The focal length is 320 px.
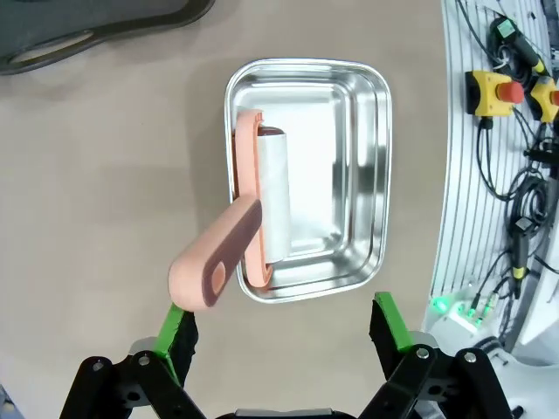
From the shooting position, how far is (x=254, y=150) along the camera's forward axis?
210mm

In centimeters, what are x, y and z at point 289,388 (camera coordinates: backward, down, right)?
(-36.1, 22.0, 1.4)

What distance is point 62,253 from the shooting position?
0.811 feet

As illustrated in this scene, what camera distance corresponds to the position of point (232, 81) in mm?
194

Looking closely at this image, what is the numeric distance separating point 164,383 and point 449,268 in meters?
0.621

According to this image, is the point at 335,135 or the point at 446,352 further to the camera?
the point at 446,352

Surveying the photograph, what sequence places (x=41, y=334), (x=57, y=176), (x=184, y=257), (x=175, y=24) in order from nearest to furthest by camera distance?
(x=184, y=257) < (x=175, y=24) < (x=57, y=176) < (x=41, y=334)

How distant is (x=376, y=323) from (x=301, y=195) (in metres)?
0.178

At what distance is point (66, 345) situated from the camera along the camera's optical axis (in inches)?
10.68

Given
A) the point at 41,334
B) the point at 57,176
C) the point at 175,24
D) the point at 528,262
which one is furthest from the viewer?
the point at 528,262

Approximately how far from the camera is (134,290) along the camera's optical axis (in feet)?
0.903

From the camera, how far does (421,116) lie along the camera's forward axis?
29.7cm

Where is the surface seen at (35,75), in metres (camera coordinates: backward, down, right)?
(-0.198, -0.120, -0.211)

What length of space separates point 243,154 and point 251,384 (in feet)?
0.917

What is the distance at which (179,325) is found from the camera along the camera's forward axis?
0.115 meters

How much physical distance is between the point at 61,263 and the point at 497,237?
774mm

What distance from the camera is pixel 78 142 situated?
8.92 inches

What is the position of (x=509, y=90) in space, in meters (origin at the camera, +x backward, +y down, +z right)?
(-0.388, -0.200, 0.374)

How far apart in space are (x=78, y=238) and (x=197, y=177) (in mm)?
126

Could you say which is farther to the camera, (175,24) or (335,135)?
(335,135)

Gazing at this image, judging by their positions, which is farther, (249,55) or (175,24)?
(249,55)

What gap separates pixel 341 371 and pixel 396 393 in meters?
0.340

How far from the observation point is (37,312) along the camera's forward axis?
0.254m
